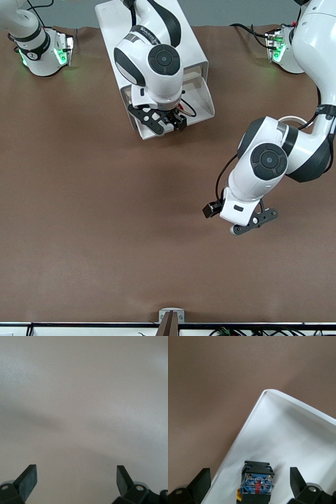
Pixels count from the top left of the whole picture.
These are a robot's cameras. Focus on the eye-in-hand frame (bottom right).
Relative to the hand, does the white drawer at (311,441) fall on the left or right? It's right for the white drawer at (311,441).
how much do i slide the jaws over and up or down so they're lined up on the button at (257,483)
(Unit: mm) 9 millimeters right and 7 millimeters down, roughly.
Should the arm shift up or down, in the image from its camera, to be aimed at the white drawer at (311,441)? Up, in the image.
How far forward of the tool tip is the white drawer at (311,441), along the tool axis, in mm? Around 12 millimeters to go.
